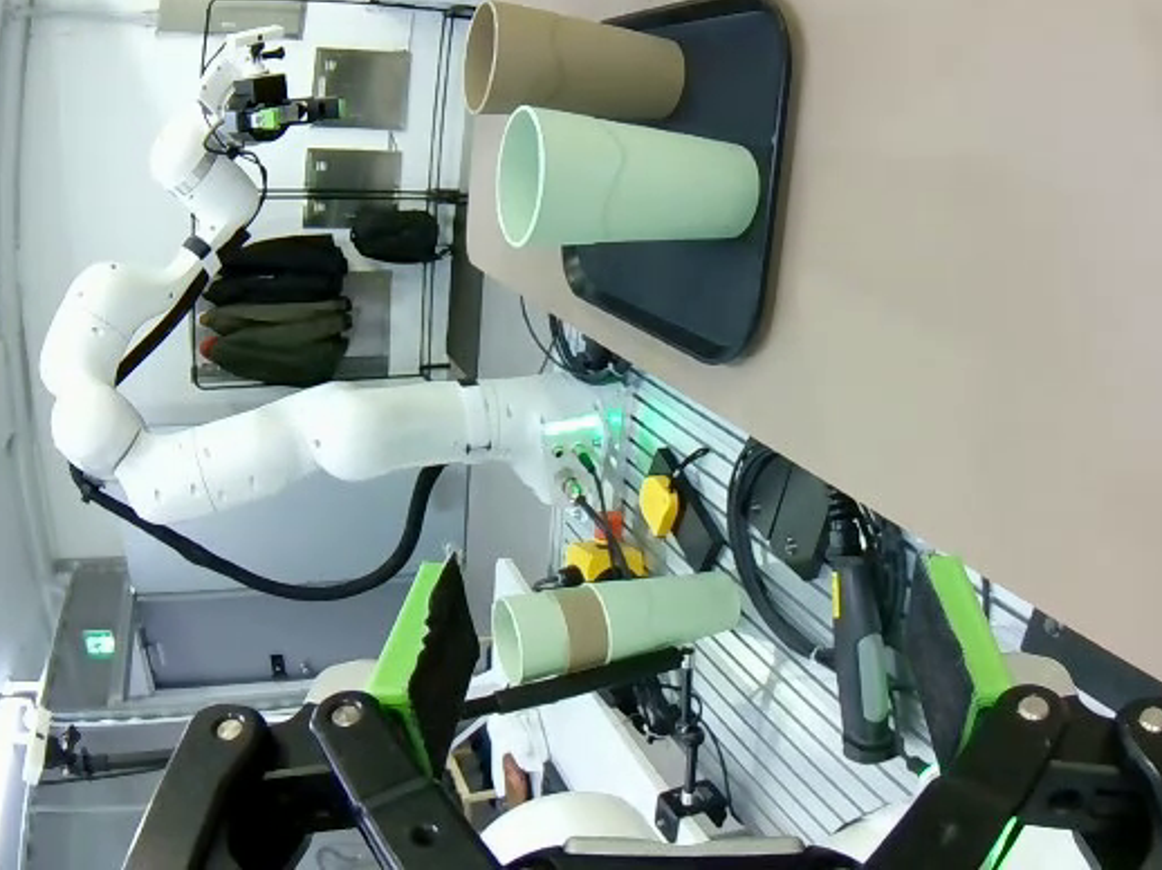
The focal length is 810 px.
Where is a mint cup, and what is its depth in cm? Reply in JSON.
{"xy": [584, 180], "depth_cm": 45.9}
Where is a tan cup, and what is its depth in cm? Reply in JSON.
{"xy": [535, 57], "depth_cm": 54.2}
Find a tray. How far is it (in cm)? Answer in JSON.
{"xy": [694, 297], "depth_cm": 61.0}
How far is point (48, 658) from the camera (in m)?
3.286
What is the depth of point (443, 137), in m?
4.271
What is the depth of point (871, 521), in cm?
64.5
